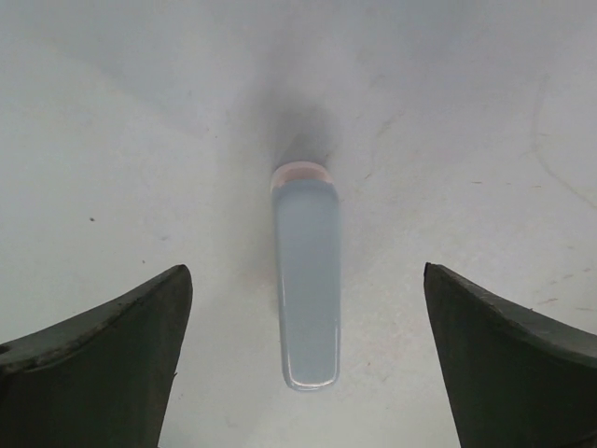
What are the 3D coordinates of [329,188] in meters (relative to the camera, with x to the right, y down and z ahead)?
(0.013, -0.015, 0.165)

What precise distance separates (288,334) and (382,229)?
0.249ft

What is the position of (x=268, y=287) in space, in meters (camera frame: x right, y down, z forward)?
(-0.017, 0.036, 0.226)

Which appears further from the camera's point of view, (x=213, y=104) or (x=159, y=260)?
(x=159, y=260)

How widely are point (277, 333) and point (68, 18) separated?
0.609ft

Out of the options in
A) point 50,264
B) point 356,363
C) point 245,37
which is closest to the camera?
point 245,37

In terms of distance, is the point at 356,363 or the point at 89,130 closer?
the point at 89,130

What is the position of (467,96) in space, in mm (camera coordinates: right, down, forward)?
(79, -59, 183)

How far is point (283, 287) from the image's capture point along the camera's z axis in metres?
0.173

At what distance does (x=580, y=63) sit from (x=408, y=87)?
0.082 meters

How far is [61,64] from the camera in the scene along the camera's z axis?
0.165 meters

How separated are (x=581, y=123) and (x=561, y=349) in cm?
17.2

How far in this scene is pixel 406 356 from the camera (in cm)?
26.1

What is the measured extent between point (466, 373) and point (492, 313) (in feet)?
0.079

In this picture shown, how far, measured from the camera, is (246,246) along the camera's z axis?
0.212 m

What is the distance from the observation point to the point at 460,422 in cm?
11.4

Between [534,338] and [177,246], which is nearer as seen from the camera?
[534,338]

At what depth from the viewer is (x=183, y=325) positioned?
5.52 inches

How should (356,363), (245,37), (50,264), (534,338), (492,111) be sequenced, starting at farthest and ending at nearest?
1. (356,363)
2. (50,264)
3. (492,111)
4. (245,37)
5. (534,338)

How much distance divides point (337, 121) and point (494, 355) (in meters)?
0.124

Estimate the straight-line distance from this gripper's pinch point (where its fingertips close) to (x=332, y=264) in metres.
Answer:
0.026

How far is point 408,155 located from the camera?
0.640 ft

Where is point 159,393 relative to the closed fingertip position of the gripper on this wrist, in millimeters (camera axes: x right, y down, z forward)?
(-44, 32, -30)

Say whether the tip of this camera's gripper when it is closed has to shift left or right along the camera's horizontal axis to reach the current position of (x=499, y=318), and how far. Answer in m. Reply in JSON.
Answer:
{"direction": "right", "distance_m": 0.043}

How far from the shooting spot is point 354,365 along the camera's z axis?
0.262 meters

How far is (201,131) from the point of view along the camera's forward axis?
182mm

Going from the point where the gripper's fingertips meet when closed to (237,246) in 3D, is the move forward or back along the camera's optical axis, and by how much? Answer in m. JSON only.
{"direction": "forward", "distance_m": 0.063}
